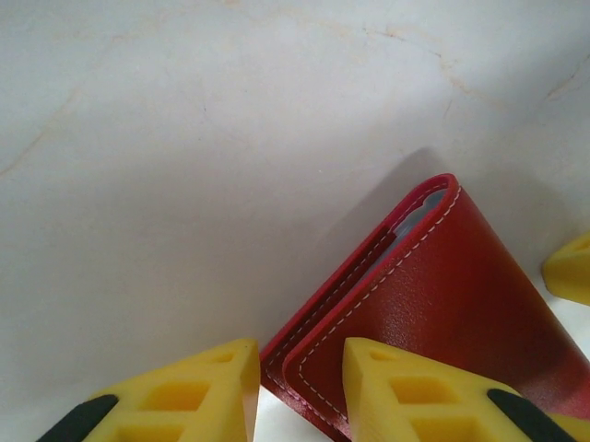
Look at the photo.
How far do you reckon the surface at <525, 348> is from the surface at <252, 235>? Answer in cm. 8.9 centimetres.
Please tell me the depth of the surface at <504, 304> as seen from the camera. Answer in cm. 10.3 centimetres.
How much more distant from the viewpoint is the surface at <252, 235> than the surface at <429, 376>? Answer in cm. 2.8 centimetres.
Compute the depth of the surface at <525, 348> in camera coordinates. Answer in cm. 10.8 centimetres.
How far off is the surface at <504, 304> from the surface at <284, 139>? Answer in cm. 7.8 centimetres.
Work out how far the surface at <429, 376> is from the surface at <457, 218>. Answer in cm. 4.3 centimetres.
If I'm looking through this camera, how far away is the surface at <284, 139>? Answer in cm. 9.6 centimetres.
